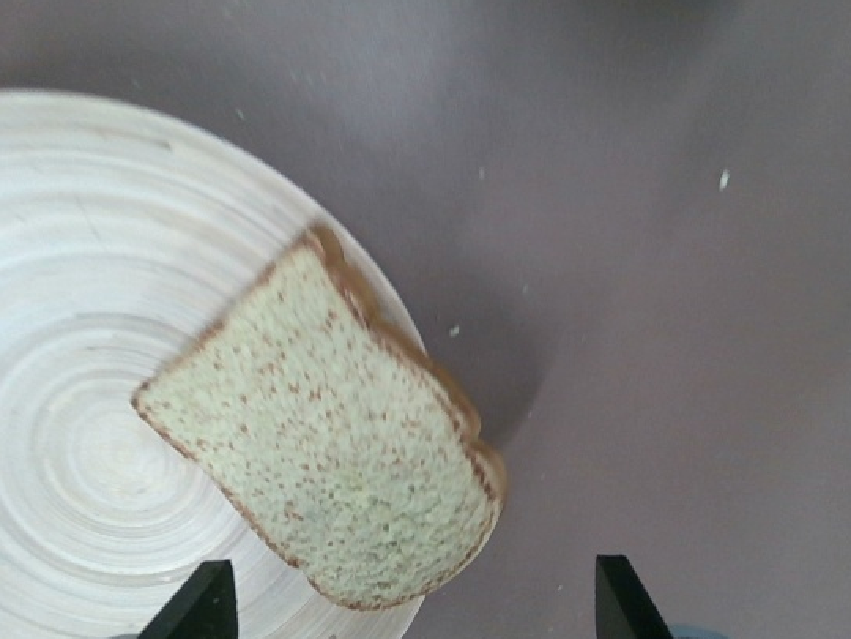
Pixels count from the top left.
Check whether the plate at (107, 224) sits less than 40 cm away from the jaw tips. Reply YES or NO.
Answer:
YES
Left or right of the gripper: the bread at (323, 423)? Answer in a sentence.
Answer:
Measured against the claw, the bread at (323, 423) lies left.
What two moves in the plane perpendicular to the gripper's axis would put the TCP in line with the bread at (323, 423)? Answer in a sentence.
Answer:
To center the bread at (323, 423) on the tool axis, the gripper moves 1.6 in left and 0.8 in up.
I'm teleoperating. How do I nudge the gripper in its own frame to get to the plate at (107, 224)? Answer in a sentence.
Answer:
The fingertips will meet the plate at (107, 224) after a gripper-frame move of 5.1 in left, 3.9 in up and 3.7 in forward.
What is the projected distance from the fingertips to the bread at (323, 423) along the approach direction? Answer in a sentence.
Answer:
Measured along the approach axis, the fingertips are short of the bread at (323, 423) by 3.1 in.
